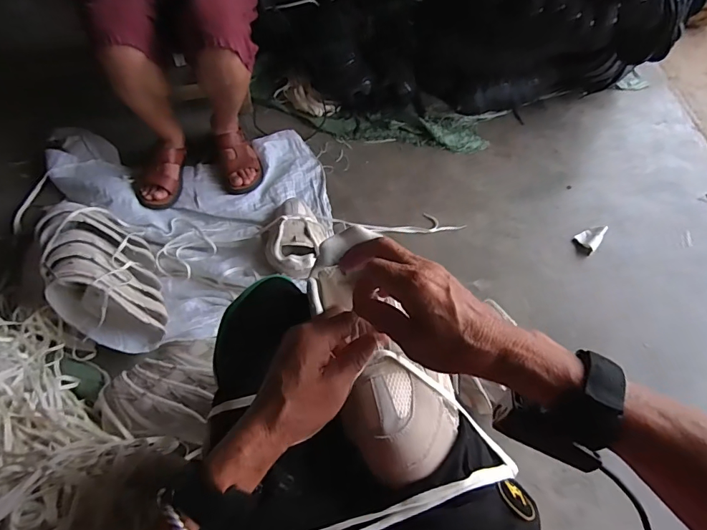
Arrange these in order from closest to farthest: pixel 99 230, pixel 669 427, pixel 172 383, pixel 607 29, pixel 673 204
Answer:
1. pixel 669 427
2. pixel 172 383
3. pixel 99 230
4. pixel 607 29
5. pixel 673 204

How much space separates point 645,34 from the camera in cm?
135.9

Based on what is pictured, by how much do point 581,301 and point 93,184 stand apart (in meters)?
1.502

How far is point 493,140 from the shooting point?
1562 mm

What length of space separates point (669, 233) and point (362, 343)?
5.004 ft

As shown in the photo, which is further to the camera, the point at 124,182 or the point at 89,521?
the point at 124,182

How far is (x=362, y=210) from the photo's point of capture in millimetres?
1308

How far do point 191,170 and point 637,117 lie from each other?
1.646 meters

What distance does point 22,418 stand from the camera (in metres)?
0.824

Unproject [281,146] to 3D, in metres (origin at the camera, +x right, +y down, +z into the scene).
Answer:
(-0.240, -0.393, 1.422)

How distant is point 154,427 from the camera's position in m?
0.828

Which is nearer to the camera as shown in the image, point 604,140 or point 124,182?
point 124,182

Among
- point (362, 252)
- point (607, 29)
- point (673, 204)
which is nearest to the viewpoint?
point (362, 252)

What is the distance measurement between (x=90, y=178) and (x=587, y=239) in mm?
1539

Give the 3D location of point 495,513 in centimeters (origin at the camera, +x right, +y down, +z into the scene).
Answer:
(13.0, 22.8, 39.4)

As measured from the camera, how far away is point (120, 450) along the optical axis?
0.626m

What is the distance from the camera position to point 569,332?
120.2 cm

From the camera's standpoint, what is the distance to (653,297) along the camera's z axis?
126.5 cm

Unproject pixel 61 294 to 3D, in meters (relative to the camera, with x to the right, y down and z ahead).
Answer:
(-0.711, 0.072, 1.046)

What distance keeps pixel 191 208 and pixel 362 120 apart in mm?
690

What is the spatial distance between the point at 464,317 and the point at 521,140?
4.904ft

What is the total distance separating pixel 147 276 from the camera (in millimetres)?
1111

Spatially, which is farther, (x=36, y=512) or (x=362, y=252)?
(x=36, y=512)
